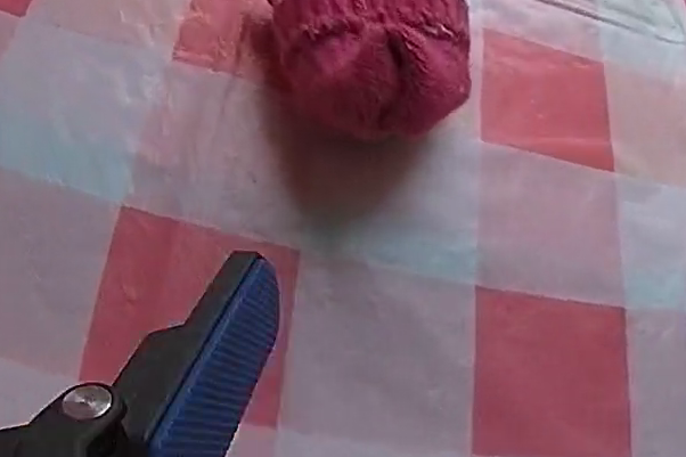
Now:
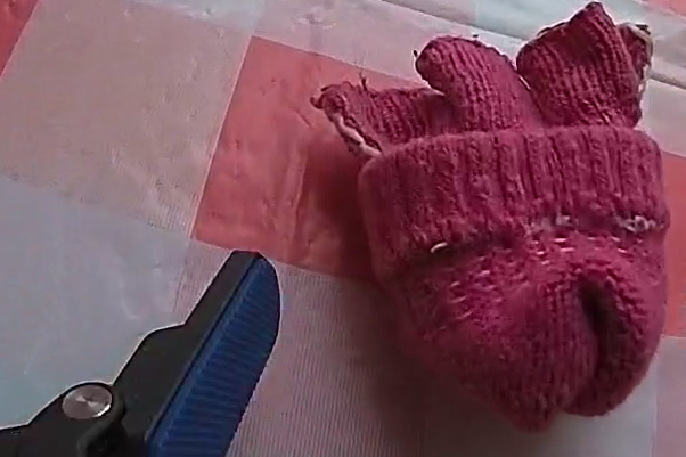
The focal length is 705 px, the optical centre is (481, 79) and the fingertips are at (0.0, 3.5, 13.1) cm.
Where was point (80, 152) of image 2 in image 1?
[100, 11]
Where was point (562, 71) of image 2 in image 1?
out of view
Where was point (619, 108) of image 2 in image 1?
out of view
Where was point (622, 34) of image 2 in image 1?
out of view
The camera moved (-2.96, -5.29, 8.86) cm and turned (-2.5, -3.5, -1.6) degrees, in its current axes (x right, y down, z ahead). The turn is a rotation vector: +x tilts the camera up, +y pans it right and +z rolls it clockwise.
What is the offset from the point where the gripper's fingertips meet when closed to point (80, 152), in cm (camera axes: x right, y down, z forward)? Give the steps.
In image 1: (100, 11)
Lens distortion: too large to triangulate
Estimated depth: about 13.8 cm
Right of the camera: about -8.9 cm
Down from the camera: about 1.6 cm
From the fingertips = (right, down, depth) - fingertips = (-8.9, 1.6, 13.8) - (0.0, 3.5, 13.1) = (-8.9, -1.9, 0.7) cm
Is that point where the fingertips would close? no
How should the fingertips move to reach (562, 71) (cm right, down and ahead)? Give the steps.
In image 1: out of view, so can't triangulate
Estimated depth: about 15.8 cm
Right of the camera = (x - centre x) * depth / focal length = (562 - 481) * 15.8 / 705 = 1.8 cm
Down from the camera = (y - centre y) * depth / focal length = (71 - 79) * 15.8 / 705 = -0.2 cm
From the fingertips = (right, down, depth) - fingertips = (1.8, -0.2, 15.8) - (0.0, 3.5, 13.1) = (1.8, -3.7, 2.7) cm
Is that point where the fingertips would close? no
